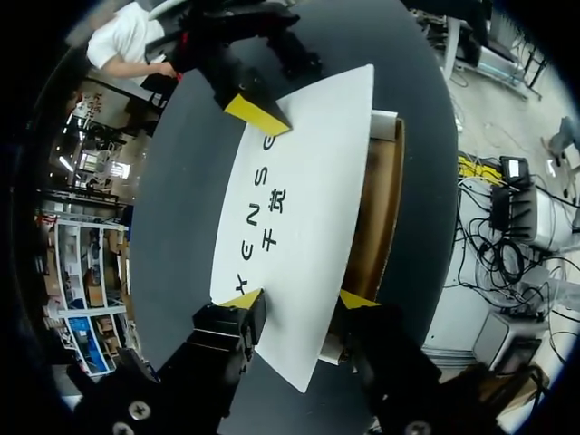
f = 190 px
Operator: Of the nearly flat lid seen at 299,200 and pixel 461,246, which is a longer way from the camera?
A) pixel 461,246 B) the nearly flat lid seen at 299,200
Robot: A)
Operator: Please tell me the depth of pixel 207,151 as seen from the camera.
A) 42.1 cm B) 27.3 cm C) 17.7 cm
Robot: B)
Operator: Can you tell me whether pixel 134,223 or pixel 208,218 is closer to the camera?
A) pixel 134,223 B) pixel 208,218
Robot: B)
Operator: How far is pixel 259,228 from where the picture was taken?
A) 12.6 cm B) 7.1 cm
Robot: A)
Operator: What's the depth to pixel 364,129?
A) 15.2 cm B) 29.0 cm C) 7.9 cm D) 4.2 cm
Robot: C)
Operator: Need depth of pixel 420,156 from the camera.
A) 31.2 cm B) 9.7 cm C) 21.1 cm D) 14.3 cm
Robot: D)
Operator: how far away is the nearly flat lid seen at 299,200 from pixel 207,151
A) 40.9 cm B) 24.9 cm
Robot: B)
